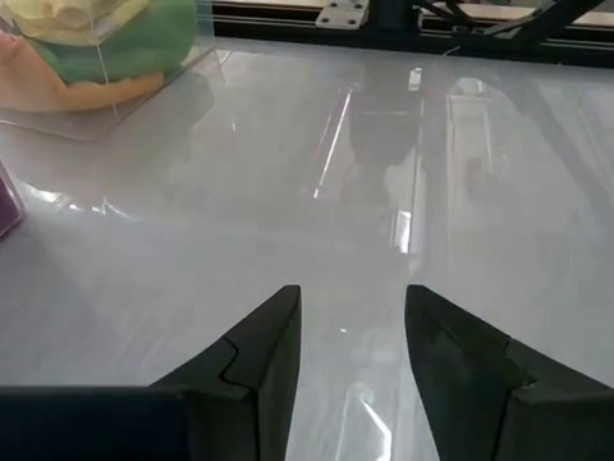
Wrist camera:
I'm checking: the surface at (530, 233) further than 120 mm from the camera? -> Yep
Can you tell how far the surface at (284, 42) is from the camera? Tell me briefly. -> Somewhere near 486 mm.
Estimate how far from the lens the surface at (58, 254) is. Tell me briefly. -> The surface at (58, 254) sits about 260 mm away.
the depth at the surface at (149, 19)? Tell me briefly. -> Close to 357 mm.
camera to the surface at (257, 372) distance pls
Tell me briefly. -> Approximately 62 mm.
